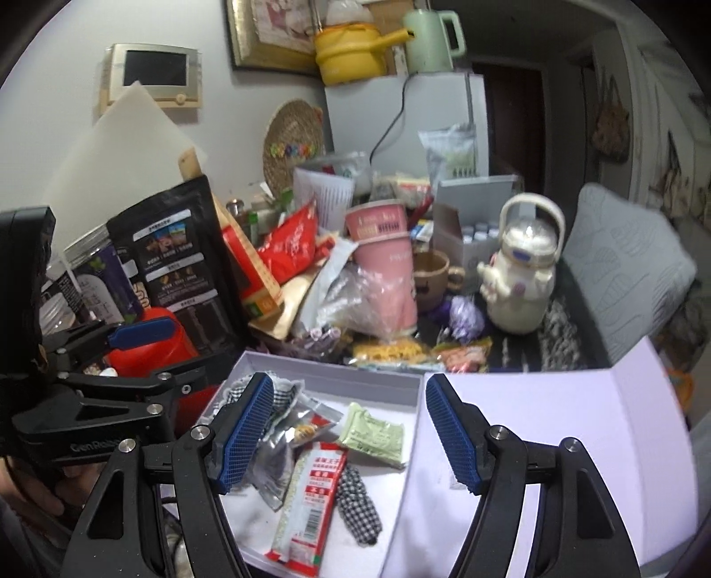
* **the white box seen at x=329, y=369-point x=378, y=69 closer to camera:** white box seen at x=329, y=369
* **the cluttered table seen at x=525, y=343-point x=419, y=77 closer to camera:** cluttered table seen at x=525, y=343
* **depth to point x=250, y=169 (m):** 0.612
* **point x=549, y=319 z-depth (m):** 0.370
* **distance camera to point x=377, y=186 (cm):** 49.8
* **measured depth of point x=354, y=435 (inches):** 9.2
